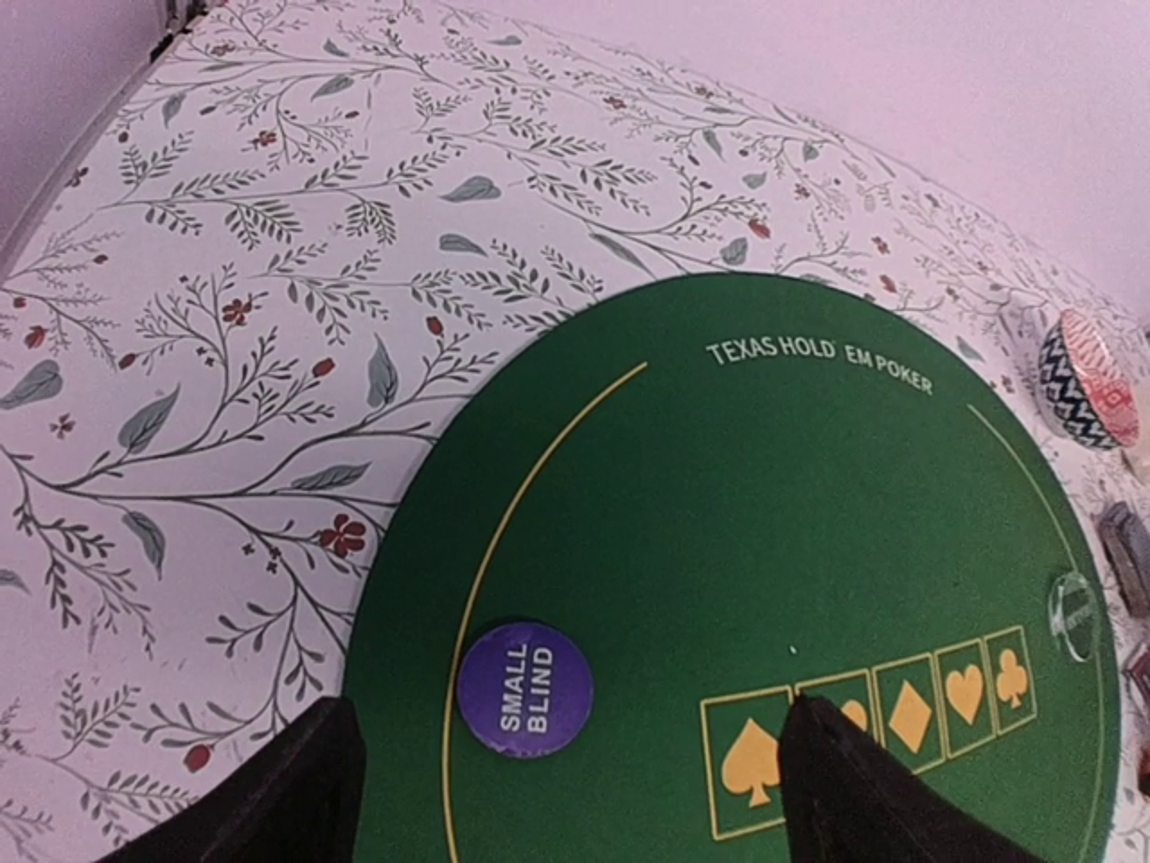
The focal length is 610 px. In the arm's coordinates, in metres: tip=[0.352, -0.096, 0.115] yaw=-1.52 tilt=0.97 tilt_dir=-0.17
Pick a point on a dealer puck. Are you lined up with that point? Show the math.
Dealer puck: pixel (525, 691)
Where the gripper would land, going straight down: (476, 726)
Gap right in the image ≈ 0.016 m
Gap up in the image ≈ 0.012 m
Image right, in the arm's axes = (cos(yaw), sin(yaw)) = (cos(-1.52), sin(-1.52)) = (0.051, -0.999)
Image up, in the arm's axes = (-sin(yaw), cos(yaw)) = (0.999, 0.051)
Move = gap right × image right + gap up × image up = 0.016 × (0.051, -0.999) + 0.012 × (0.999, 0.051) = (0.013, -0.015) m
Goal = tip + move = (0.352, -0.096) + (0.013, -0.015) = (0.365, -0.111) m
Length of the move = √(0.013² + (-0.015)²) = 0.01985 m
Lined up (within 0.02 m)? 0.01985 < 0.02, so yes
